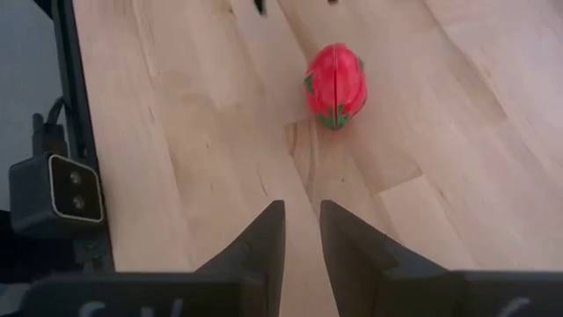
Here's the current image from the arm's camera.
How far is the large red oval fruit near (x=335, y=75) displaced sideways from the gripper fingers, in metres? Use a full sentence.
The sideways correction needed to align the end effector with the large red oval fruit near (x=335, y=75) is 0.030 m to the right.

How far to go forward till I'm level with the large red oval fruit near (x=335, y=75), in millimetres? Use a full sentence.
Measured along the approach axis, the fingertips are short of the large red oval fruit near (x=335, y=75) by 116 mm.

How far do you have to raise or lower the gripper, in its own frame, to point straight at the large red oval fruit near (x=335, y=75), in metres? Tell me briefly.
It's 0.041 m up.

